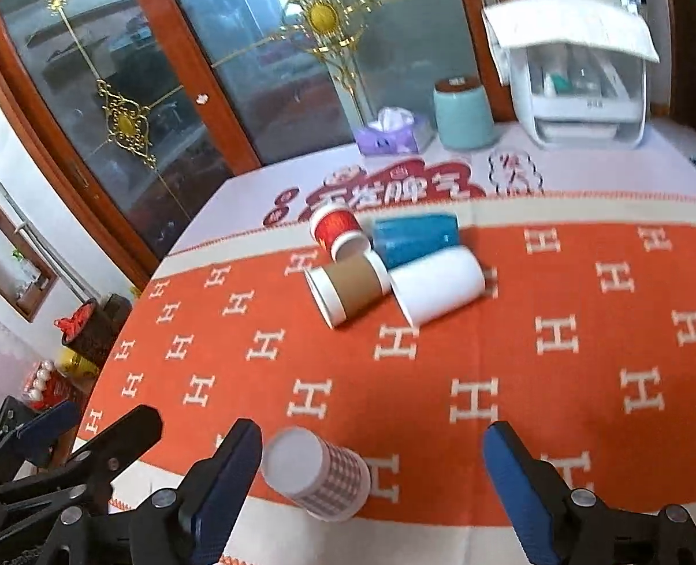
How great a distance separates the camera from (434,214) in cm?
42.5

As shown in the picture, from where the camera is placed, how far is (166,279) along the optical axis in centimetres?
69.1

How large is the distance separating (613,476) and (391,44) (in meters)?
0.86

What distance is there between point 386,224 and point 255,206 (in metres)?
0.43

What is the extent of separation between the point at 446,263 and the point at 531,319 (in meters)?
0.11

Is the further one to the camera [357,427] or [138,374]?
[138,374]

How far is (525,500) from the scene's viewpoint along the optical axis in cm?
6.9

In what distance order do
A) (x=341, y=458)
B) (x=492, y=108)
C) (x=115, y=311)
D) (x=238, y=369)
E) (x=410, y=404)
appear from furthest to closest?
(x=115, y=311) → (x=492, y=108) → (x=238, y=369) → (x=410, y=404) → (x=341, y=458)

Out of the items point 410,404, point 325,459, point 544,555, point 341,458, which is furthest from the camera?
point 410,404

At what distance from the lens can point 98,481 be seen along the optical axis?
0.09m

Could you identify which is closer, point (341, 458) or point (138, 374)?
point (341, 458)

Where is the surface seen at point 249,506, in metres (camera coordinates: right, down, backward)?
(-0.106, 0.223, -0.299)

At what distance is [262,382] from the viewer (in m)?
0.41

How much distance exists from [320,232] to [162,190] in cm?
92.4

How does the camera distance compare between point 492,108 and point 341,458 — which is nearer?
point 341,458

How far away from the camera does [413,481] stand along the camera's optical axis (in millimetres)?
271

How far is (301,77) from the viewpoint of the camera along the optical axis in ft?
2.49

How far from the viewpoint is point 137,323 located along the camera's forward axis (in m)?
0.62

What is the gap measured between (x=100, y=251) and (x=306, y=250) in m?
1.30

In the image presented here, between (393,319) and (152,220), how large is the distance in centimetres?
121.8

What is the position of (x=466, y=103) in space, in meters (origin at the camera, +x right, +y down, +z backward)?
(0.206, -0.337, -0.566)

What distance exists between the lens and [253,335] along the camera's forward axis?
471 millimetres

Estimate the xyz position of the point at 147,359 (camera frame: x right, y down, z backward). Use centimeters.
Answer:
(-34.4, 11.8, -52.5)
